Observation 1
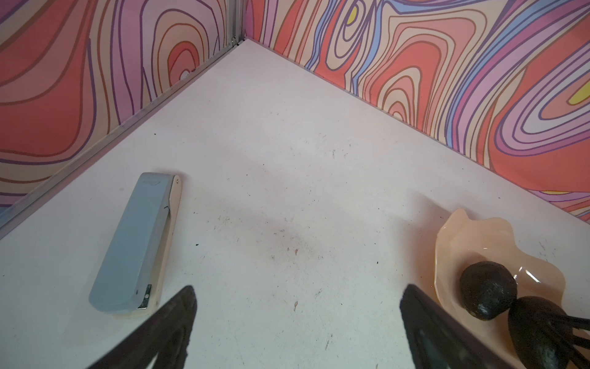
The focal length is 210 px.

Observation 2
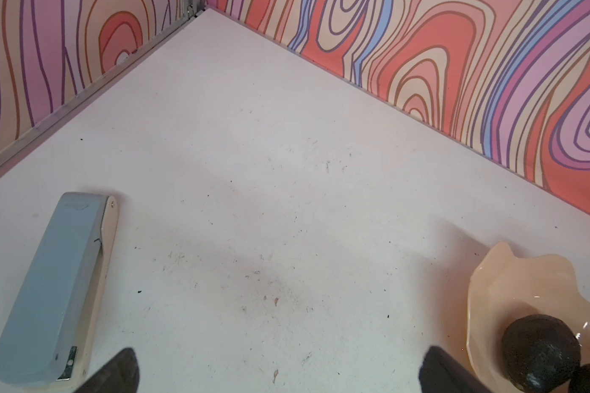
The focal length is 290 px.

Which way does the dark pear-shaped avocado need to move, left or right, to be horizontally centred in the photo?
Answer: Left.
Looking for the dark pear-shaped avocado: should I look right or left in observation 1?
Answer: Right.
